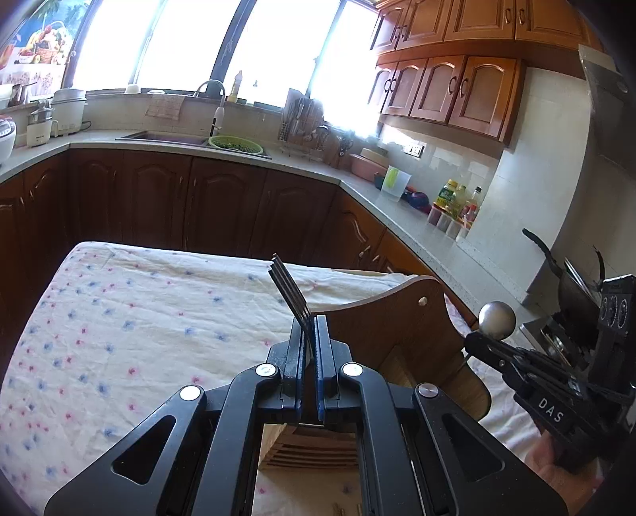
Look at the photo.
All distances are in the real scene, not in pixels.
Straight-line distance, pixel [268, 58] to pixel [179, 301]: 1.76 metres.
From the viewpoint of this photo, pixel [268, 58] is 1.27 metres away.
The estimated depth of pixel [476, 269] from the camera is 0.66 metres.
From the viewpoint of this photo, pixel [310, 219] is 1.24 metres away.
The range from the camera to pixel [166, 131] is 1.20 metres.
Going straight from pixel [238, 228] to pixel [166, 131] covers 0.85 metres.
